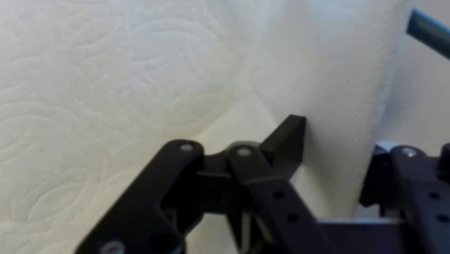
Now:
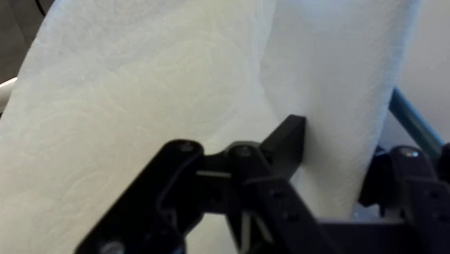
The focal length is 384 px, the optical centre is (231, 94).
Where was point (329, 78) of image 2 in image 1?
moved
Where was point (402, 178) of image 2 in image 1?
on the gripper
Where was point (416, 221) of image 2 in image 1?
on the gripper
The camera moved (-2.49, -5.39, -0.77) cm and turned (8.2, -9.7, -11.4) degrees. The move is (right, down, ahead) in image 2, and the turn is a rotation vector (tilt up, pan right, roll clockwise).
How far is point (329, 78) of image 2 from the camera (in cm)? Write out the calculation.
In image 1: it moved, so can't triangulate
Depth: about 14.4 cm
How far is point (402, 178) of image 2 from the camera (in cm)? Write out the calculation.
In image 1: it moves with the camera, so can't triangulate
Depth: about 10.7 cm
